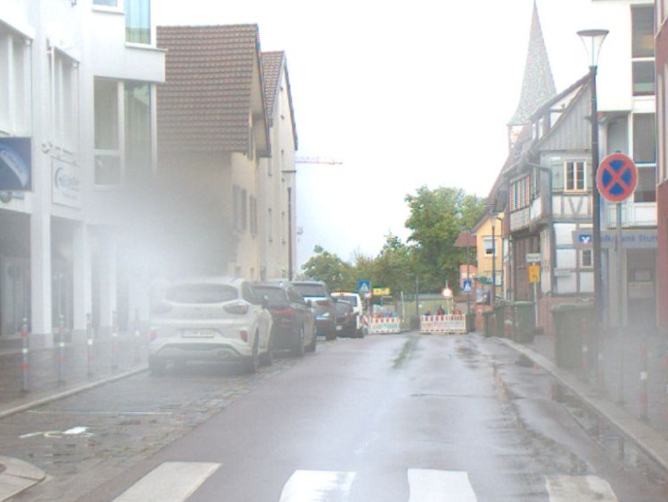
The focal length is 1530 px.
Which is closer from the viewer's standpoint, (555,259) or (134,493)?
(134,493)

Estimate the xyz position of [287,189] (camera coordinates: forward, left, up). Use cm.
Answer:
(7417, 227, 285)

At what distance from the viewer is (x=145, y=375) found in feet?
80.9

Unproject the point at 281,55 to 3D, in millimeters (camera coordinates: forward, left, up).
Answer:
(73268, 2482, 8873)

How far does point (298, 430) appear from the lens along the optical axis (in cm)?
1553

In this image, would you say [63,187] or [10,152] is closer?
[10,152]

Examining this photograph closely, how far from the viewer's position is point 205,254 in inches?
1861

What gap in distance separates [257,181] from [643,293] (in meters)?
22.4

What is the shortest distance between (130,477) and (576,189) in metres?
47.9

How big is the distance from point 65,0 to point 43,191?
16.3 ft

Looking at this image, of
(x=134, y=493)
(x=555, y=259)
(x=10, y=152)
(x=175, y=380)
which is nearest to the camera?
(x=134, y=493)

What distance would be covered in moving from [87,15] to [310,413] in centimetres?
2310

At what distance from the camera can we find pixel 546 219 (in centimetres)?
5837

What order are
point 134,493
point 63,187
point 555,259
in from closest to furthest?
point 134,493 → point 63,187 → point 555,259

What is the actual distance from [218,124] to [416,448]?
4309 centimetres

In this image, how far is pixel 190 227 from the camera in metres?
47.8

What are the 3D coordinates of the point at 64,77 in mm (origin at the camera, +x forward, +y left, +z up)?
(36848, 6455, 3960)

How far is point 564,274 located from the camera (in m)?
58.2

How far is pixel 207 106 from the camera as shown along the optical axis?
56886mm

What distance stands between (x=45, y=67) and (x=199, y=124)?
21.9 metres

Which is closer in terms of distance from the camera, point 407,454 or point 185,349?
point 407,454

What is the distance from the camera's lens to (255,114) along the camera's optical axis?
207ft

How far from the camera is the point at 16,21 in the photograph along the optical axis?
32107 millimetres
